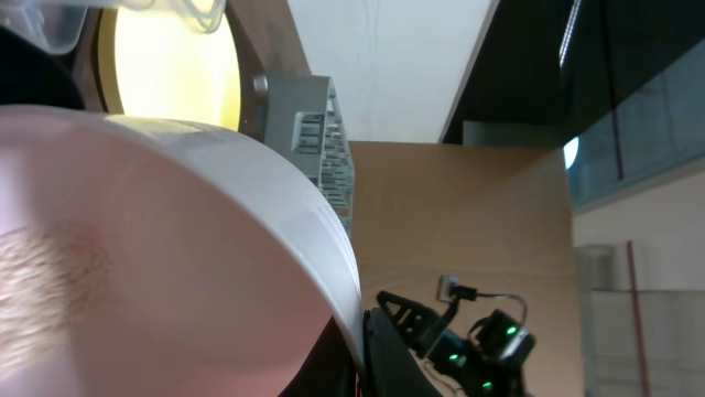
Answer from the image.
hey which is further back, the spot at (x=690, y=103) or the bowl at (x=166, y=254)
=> The spot at (x=690, y=103) is farther.
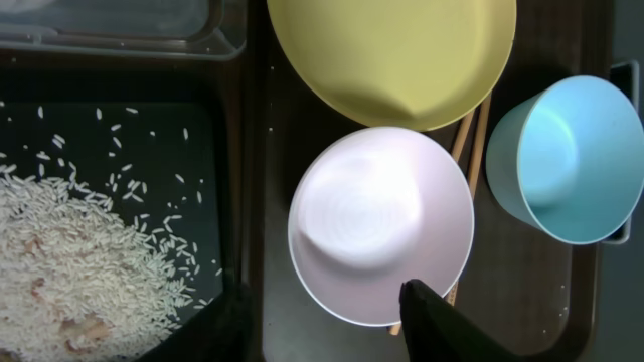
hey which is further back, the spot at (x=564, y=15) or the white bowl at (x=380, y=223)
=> The spot at (x=564, y=15) is farther.
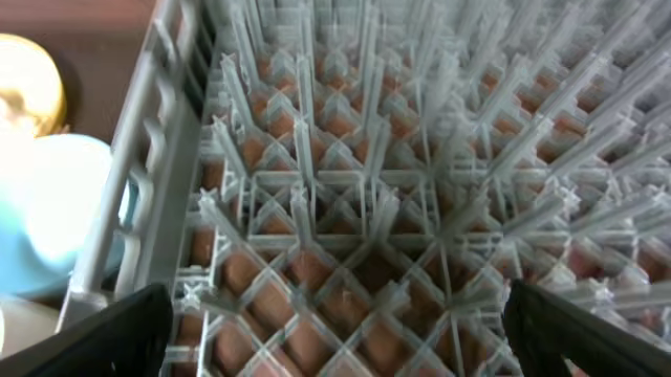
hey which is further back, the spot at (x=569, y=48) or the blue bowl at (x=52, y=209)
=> The spot at (x=569, y=48) is farther.
